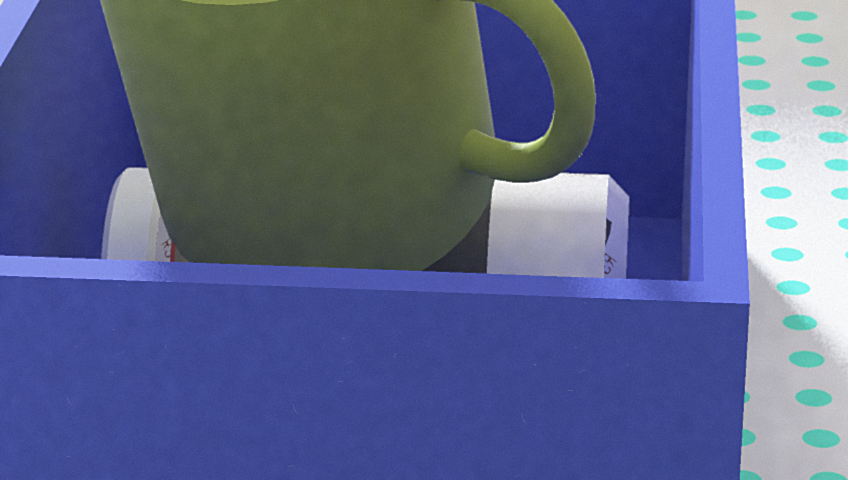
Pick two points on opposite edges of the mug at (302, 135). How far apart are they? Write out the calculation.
Actual size ≈ 11.3 cm
Endpoints: (138, 135), (590, 135)
Size in the image = 590 - 138 = 452 px
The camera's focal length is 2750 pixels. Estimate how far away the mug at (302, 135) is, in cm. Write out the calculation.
Depth = focal length · actual size / size in the image = 2750 · 11.3 / 452 = 68.8 cm
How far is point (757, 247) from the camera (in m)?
0.890
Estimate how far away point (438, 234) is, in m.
0.691
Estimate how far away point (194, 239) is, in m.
0.694
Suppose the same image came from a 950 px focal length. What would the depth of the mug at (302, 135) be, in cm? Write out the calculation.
Depth = focal length · actual size / size in the image = 950 · 11.3 / 452 = 23.8 cm
